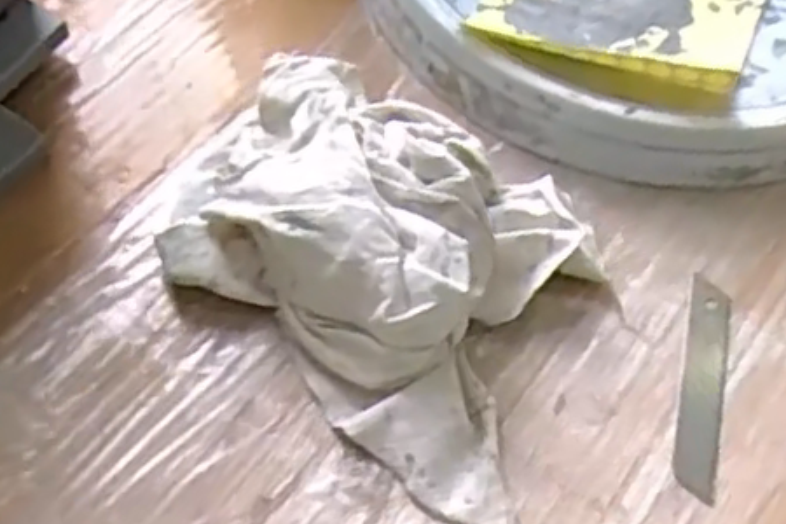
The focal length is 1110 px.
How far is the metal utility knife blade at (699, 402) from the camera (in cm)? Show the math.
Endpoints: (711, 283), (691, 493)
Physical size ≈ 8.6 cm
Size in pixels = √((711 − 691)² + (493 − 283)²) = 211 px
Depth = focal length × physical size / size in pixels = 1110 × 8.6 / 211 = 45.2 cm
